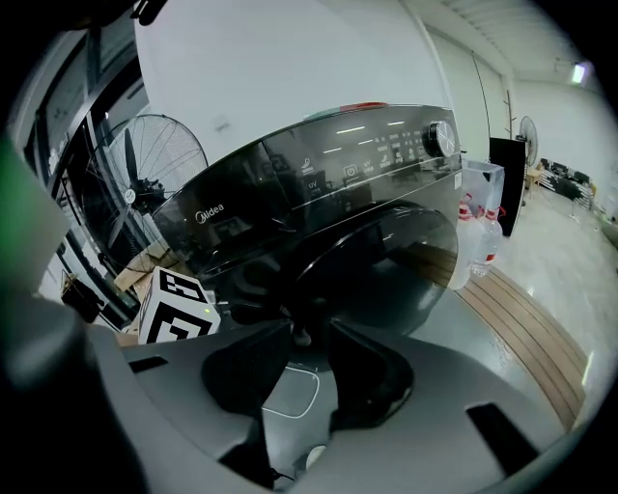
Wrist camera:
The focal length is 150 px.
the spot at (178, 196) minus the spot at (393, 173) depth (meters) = -0.034
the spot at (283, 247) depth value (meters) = 0.198
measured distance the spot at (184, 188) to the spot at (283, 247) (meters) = 0.150
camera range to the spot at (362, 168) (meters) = 0.165
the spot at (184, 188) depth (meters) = 0.139
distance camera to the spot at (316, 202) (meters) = 0.175
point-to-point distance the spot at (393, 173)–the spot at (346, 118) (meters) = 0.097
